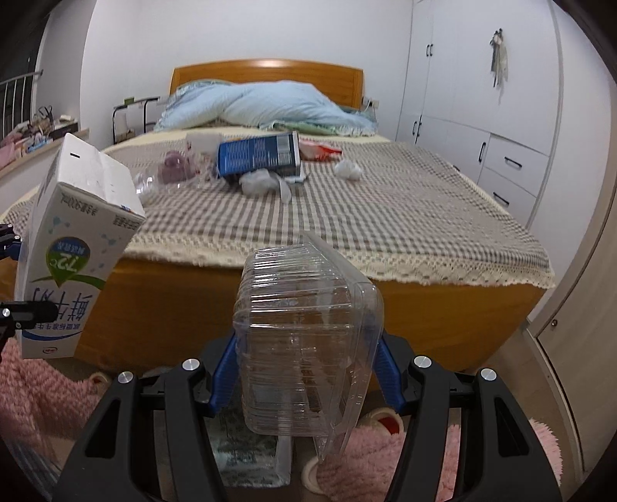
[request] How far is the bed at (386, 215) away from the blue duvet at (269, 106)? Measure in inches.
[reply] 45.1
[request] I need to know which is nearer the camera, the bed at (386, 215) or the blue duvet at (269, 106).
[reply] bed
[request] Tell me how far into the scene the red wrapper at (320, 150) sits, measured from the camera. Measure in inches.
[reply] 22.6
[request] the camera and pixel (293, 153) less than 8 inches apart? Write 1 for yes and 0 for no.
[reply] 0
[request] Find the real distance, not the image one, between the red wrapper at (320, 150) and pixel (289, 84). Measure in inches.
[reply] 39.8
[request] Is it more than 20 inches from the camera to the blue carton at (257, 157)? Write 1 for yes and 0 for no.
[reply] 0
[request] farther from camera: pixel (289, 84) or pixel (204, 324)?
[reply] pixel (289, 84)
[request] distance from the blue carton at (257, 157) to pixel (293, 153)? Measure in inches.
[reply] 2.3
